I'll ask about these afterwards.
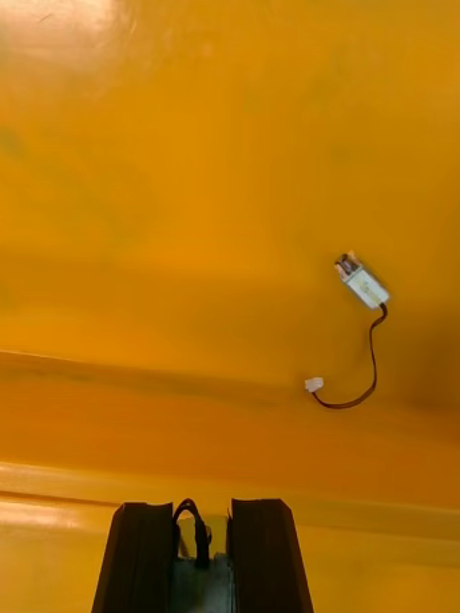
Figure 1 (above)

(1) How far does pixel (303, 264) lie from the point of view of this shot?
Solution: 23.7 centimeters
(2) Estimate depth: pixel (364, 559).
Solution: 22.5 centimeters
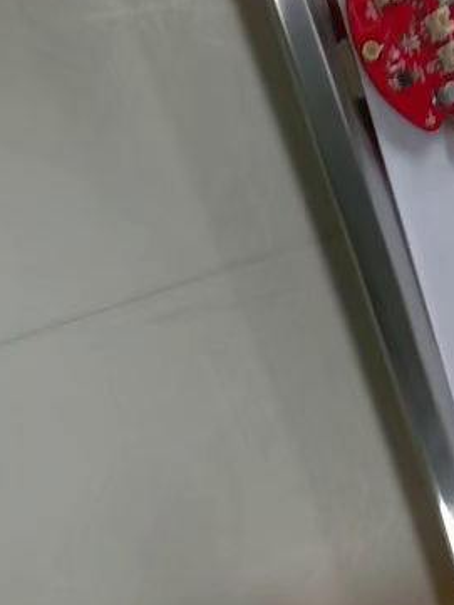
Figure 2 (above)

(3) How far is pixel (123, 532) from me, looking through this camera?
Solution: 25.3 centimeters
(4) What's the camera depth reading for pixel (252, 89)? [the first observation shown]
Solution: 20.5 centimeters
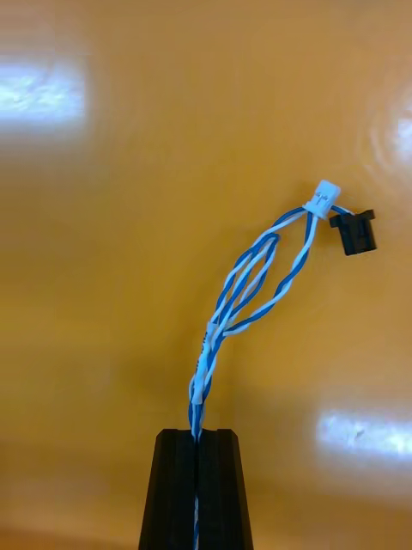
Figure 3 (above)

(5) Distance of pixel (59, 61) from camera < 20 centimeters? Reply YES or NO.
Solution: YES
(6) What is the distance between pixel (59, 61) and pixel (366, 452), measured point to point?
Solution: 15.9 centimeters
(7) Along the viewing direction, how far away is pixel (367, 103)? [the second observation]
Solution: 24.1 centimeters
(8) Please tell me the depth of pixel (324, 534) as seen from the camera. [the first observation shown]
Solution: 21.8 centimeters
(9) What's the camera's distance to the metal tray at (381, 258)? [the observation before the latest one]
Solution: 23.5 centimeters
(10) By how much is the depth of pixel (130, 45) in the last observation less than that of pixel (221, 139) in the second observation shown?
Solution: 15.3 centimeters
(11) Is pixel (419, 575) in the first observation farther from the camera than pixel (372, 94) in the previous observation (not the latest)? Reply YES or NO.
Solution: YES
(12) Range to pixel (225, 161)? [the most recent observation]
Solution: 9.6 centimeters
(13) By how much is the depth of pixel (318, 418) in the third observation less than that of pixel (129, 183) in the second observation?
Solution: 12.5 centimeters
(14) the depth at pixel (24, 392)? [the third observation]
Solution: 12.9 centimeters
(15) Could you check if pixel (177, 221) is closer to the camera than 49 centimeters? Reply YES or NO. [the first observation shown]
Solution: YES
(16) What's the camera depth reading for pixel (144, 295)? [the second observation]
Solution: 24.5 centimeters
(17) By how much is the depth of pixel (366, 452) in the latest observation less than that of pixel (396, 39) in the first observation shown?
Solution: 8.2 centimeters
